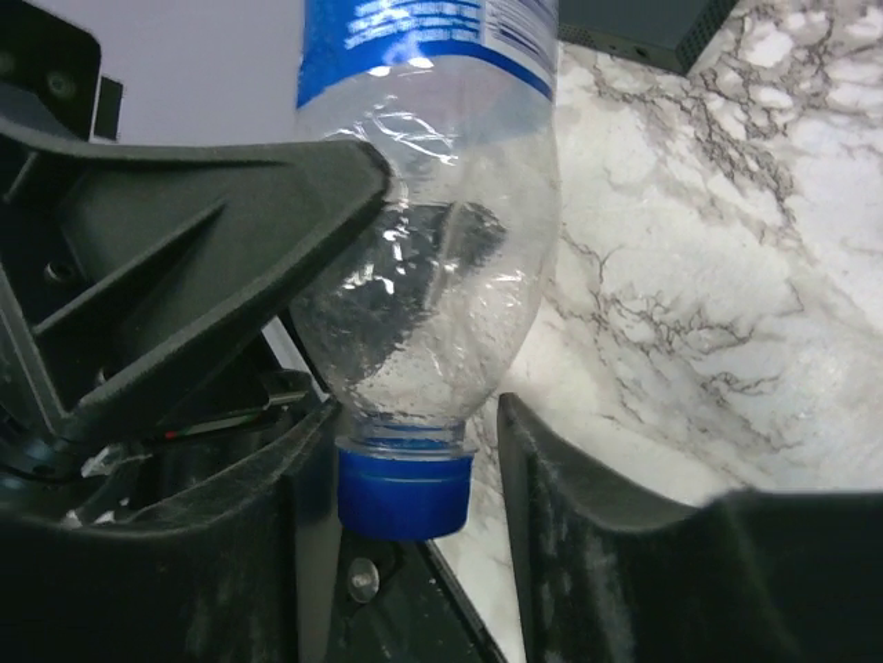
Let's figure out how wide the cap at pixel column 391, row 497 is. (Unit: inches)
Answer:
0.7 in
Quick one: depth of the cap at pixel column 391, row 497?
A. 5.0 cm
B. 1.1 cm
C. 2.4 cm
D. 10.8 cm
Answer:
D.
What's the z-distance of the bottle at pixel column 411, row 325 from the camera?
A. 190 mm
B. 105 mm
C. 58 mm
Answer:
B.
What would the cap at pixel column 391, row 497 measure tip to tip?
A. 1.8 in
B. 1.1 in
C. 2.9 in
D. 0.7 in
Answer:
B.
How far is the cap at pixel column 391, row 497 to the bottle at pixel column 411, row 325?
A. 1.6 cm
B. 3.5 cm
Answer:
B.
